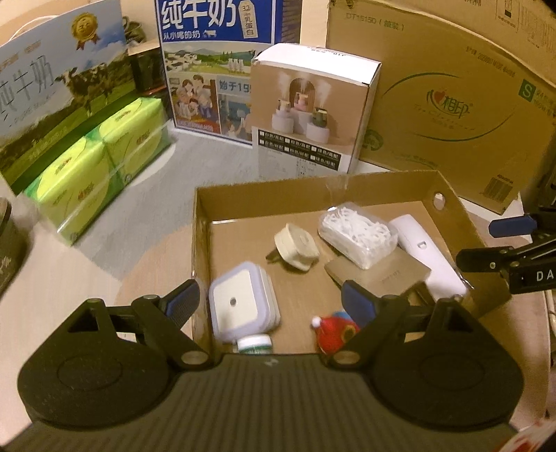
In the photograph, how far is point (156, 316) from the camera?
79mm

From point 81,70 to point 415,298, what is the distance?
53.4cm

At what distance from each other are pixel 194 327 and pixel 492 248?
0.233 m

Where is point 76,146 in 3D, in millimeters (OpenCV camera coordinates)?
(-287, -109, 292)

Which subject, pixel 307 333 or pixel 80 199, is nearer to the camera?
pixel 307 333

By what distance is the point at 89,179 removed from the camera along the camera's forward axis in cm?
29.1

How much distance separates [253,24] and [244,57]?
0.056 meters

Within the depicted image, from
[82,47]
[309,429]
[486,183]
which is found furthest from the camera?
[486,183]

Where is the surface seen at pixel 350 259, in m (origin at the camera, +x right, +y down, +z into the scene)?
(0.087, 0.043, 0.272)

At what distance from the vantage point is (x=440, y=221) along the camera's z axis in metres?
0.323

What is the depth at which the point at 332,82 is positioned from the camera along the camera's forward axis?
226 mm

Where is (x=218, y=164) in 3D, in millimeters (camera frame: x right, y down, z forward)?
(-85, -88, 404)

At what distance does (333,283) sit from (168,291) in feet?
0.607

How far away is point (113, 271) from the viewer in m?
0.276

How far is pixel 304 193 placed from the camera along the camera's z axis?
1.022 feet

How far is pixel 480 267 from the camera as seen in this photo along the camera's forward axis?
0.484ft

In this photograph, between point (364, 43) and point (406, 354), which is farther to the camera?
point (364, 43)

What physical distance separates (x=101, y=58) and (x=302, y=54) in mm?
298

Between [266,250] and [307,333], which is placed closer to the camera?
[307,333]

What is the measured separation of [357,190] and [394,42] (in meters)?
0.218

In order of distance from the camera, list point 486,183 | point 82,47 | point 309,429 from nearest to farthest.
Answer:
point 309,429 < point 82,47 < point 486,183

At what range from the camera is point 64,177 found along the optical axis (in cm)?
25.4

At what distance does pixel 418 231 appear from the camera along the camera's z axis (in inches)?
11.14
